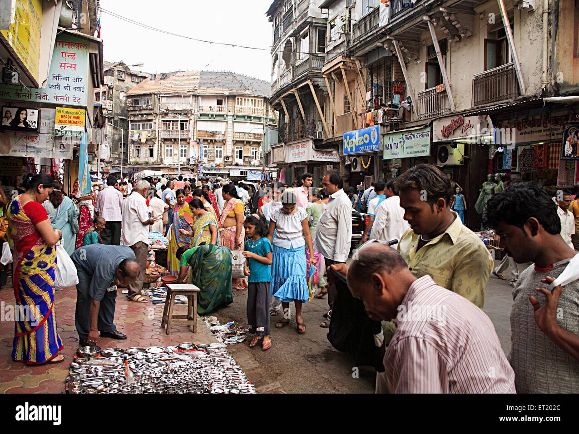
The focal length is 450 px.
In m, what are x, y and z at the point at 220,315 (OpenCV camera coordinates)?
(-1.07, 1.51, 6.93)

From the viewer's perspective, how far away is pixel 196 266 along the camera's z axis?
6.90m

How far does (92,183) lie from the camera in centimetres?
1635

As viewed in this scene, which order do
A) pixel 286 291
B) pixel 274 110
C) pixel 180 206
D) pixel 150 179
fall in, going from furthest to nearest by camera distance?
pixel 274 110 → pixel 150 179 → pixel 180 206 → pixel 286 291

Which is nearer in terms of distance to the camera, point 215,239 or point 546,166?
point 215,239

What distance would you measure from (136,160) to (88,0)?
54977mm

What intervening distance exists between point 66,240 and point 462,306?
778cm

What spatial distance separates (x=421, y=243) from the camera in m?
2.76

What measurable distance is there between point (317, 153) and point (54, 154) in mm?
17867

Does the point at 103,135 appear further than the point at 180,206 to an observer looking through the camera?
Yes

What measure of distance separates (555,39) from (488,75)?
6.93 feet

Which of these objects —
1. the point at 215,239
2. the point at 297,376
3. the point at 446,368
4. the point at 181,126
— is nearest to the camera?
the point at 446,368

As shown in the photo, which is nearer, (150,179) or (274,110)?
(150,179)

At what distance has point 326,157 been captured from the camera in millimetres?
24585

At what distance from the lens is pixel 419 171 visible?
2.57 meters

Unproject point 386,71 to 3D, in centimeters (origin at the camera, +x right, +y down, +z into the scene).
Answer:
(421, -630, 1959)

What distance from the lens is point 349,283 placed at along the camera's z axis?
1727 mm

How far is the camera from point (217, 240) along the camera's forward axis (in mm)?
7734

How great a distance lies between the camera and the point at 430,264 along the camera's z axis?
2522 mm

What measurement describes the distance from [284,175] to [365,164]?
559 inches

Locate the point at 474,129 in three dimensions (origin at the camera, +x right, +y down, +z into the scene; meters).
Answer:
(5.21, -2.47, 12.72)

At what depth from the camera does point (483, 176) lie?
14.7 meters

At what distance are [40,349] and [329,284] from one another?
3984mm
